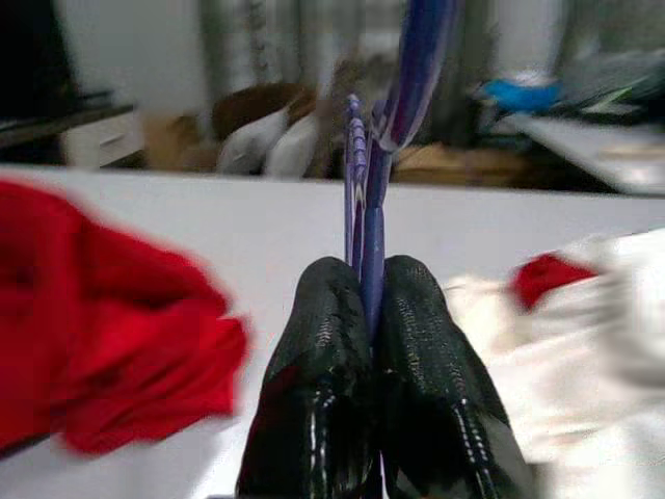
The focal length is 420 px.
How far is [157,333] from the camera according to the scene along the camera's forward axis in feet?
0.879

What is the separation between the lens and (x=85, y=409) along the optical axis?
0.248m

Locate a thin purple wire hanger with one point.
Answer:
(367,224)

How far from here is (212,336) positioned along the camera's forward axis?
0.980 feet

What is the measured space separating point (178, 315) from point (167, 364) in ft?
0.110

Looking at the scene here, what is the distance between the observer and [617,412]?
22.8cm

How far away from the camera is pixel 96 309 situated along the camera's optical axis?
0.257 m

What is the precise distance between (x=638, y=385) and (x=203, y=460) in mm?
249

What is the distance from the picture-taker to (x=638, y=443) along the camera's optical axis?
210 mm

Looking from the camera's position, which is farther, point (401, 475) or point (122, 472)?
point (122, 472)

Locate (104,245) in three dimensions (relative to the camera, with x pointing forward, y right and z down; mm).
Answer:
(261, -140, -2)

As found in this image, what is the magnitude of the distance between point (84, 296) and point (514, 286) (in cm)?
33.9

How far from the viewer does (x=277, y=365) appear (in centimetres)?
6.5

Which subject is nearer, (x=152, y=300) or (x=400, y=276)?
(x=400, y=276)

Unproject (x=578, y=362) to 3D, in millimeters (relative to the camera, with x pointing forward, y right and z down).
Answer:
(268, 155, 71)

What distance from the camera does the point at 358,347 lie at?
65 mm

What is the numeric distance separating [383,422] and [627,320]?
0.254 metres

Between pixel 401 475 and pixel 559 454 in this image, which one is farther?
pixel 559 454
